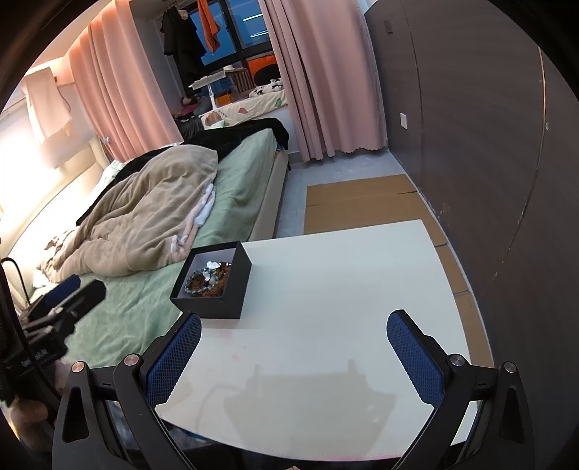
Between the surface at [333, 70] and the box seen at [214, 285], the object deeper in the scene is the surface at [333, 70].
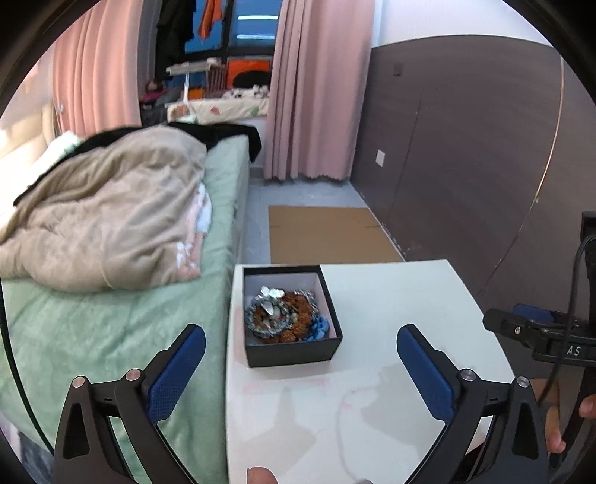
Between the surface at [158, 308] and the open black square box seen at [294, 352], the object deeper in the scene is the surface at [158, 308].
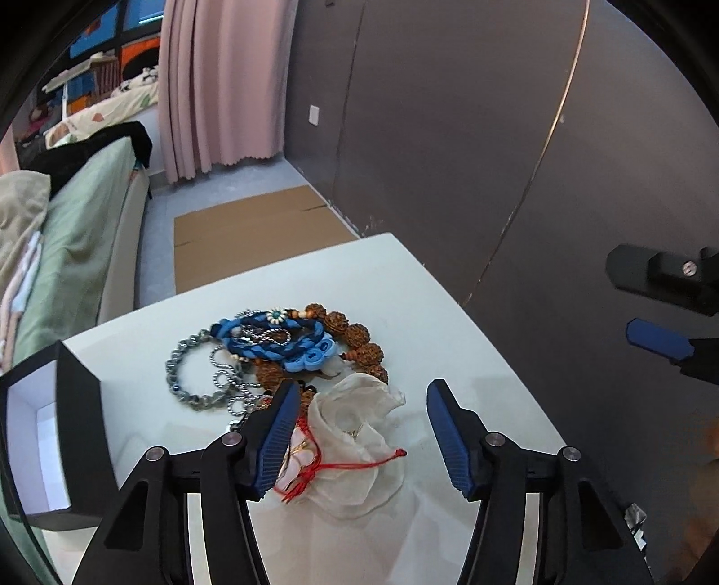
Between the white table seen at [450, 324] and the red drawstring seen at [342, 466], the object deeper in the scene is the white table.
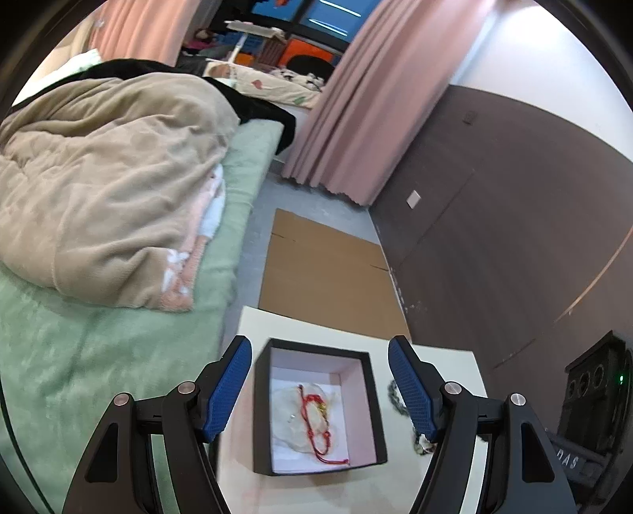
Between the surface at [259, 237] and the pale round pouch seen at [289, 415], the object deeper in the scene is the surface at [259, 237].
